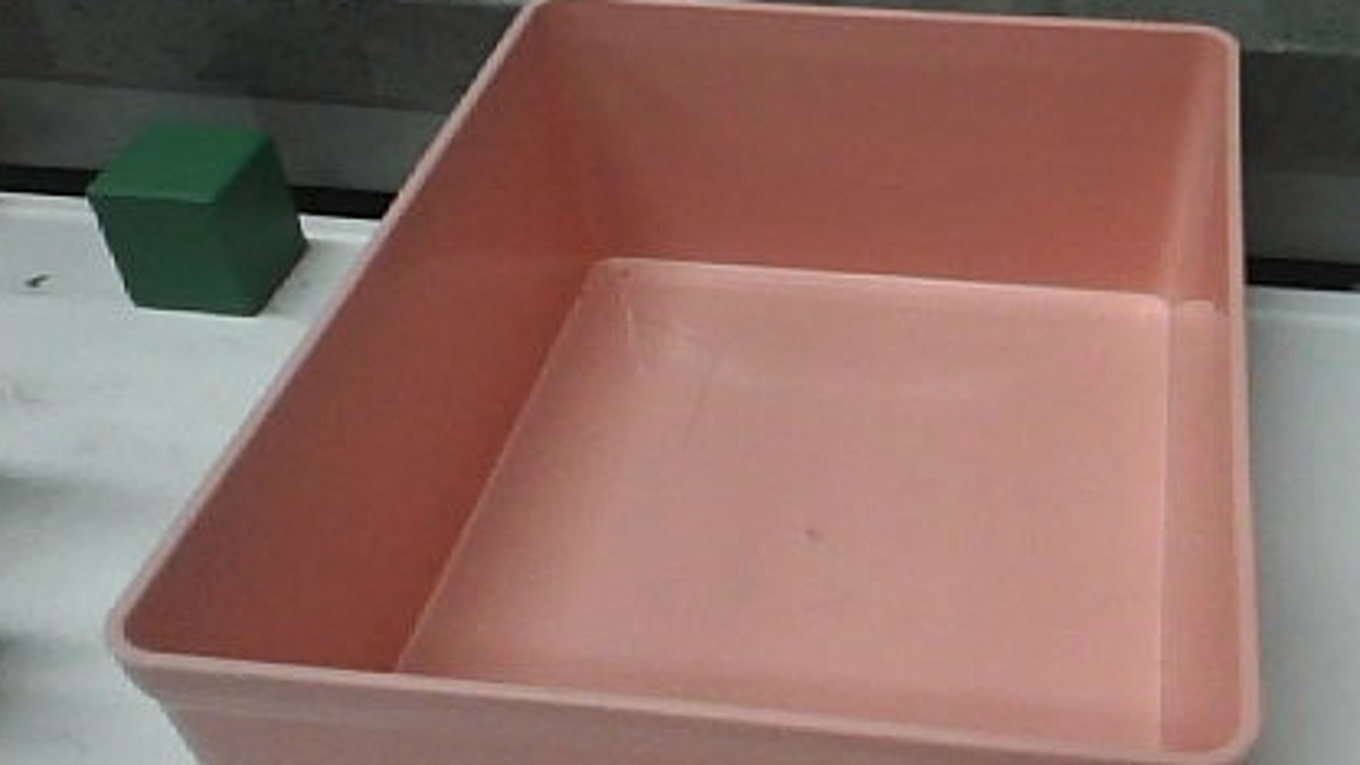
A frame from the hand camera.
Please tell me the depth of the pink bin as seen from the camera. Measure in mm. A rough figure will do. Reply in plain English.

In this image, the depth of the pink bin is roughly 504 mm.

For this image, determine the depth of the green cube. Measure in mm. A rough figure will do. Reply in plain English.

The range from the camera to the green cube is 558 mm.

Does the green cube surpass 160 mm in width?

No

